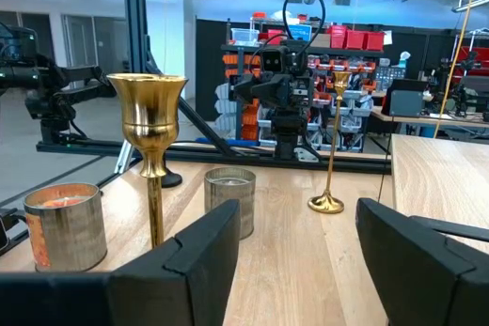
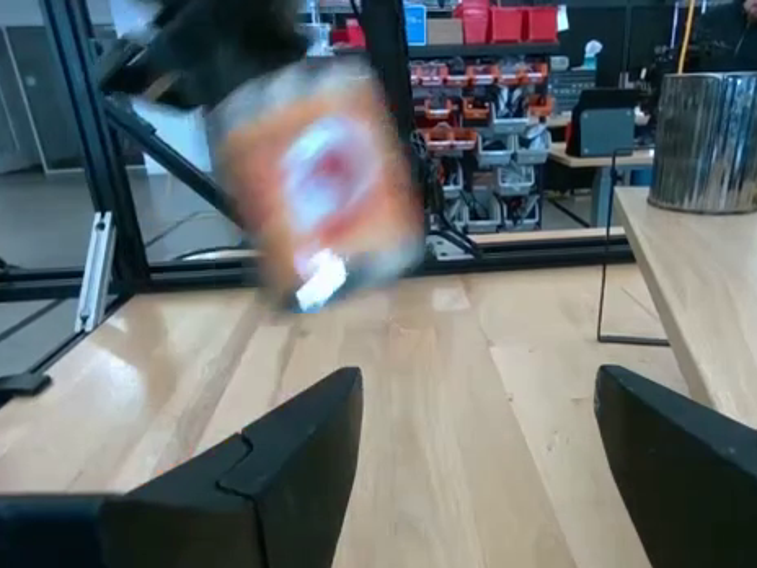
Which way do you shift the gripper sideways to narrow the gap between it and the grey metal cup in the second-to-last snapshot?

Left.

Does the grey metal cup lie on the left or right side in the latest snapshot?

Right.

